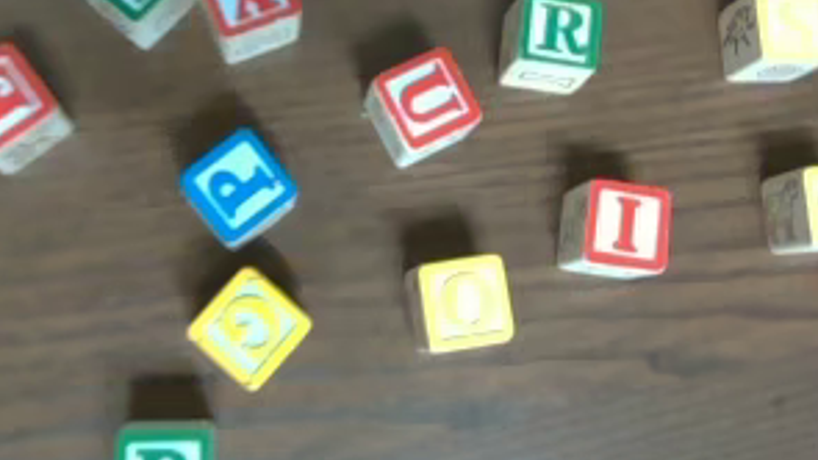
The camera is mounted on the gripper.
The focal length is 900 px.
is the yellow-faced cube at (248, 328) narrow enough for a gripper opening of 4.4 cm? (Y/N)
Answer:
Y
Does the yellow-faced cube at (248, 328) need to move down or up in the image so that it reaches the green-marked cube at (162, 450)?
Answer:
down
Which side of the image should the yellow-faced cube at (248, 328) move toward to become horizontally centred?
Answer:
right
